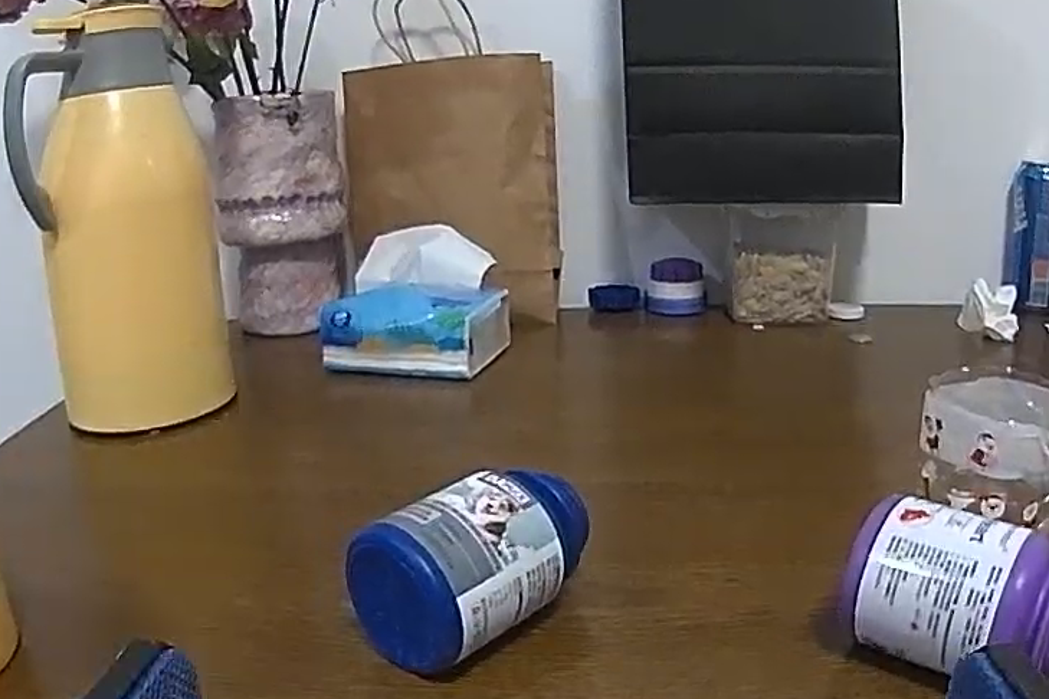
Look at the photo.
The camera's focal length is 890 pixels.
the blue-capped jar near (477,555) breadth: 62 mm
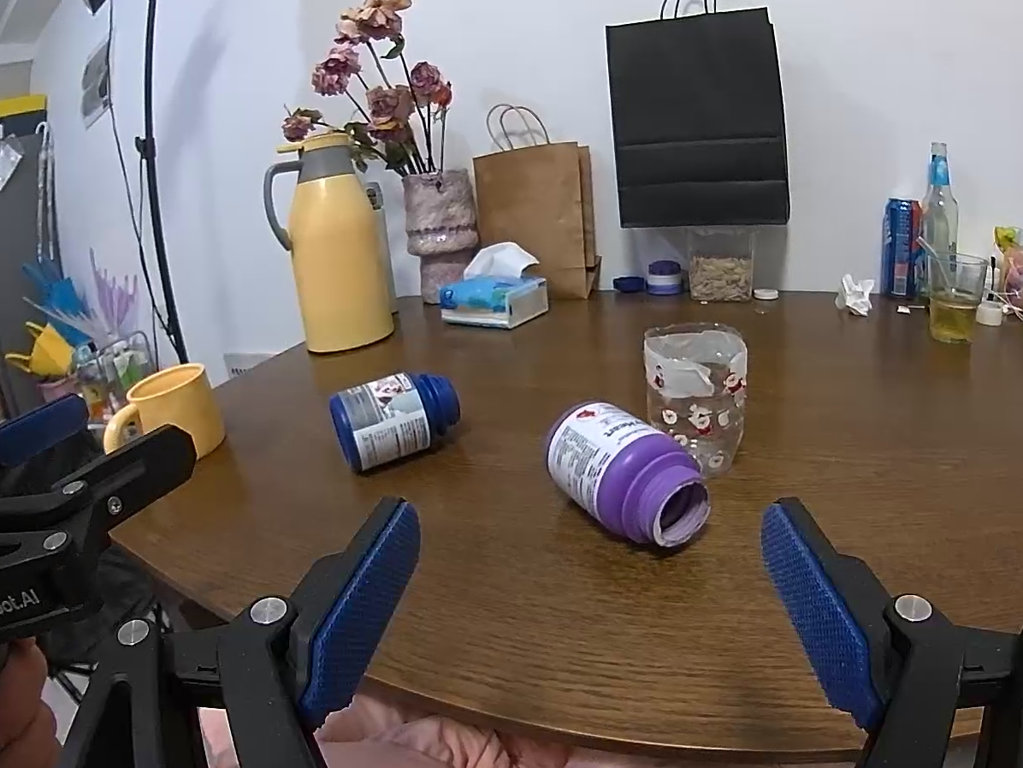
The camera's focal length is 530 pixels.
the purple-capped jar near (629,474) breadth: 60 mm
